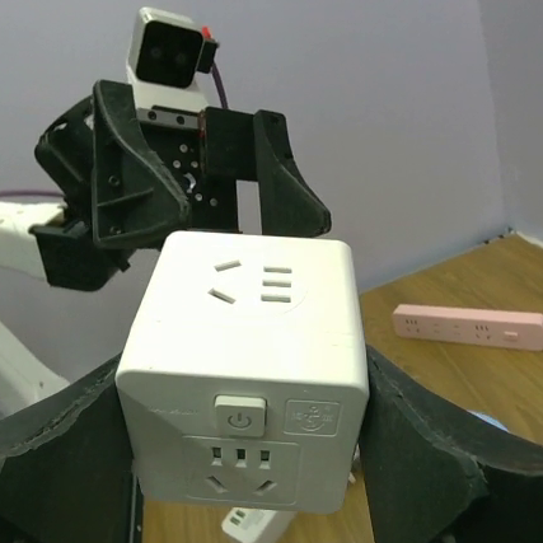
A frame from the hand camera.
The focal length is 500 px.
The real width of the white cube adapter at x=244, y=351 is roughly 5.6 centimetres.
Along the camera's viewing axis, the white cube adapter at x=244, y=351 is 11.7 centimetres out.
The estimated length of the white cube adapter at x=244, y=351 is 7.8 centimetres.
